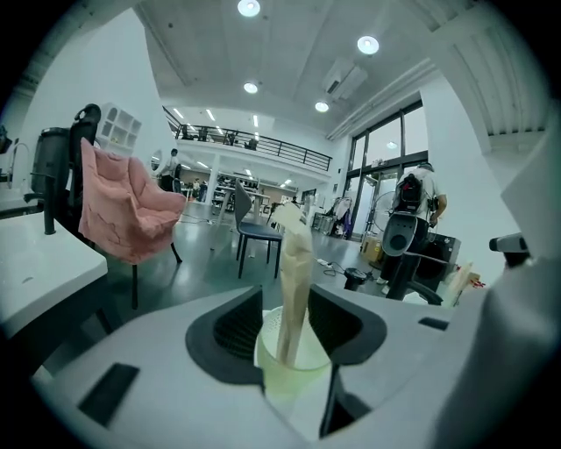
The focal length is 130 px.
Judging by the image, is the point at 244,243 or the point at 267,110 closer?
the point at 244,243

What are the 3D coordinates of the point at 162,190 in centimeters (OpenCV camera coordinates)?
(-100.2, -26.5, 87.0)

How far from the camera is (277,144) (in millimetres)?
5647

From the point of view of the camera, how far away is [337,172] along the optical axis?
17.632 feet

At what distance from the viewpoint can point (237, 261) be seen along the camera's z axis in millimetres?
1332

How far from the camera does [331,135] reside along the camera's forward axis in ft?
18.068

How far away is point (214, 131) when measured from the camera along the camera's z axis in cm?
519.6

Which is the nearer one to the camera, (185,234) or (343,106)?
(185,234)

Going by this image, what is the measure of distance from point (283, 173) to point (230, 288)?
6099 millimetres

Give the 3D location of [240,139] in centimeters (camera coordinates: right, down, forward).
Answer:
(-194.5, -386.7, 546.2)

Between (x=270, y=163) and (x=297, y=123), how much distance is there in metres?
2.629

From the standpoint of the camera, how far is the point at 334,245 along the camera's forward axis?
10.477 ft

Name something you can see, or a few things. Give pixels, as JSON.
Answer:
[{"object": "cup", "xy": [294, 373]}]

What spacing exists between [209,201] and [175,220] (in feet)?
16.894

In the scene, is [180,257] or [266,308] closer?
[266,308]

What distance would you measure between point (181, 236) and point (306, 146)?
20.839 ft

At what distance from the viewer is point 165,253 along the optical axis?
40.98 inches

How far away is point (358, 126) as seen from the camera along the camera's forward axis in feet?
13.330
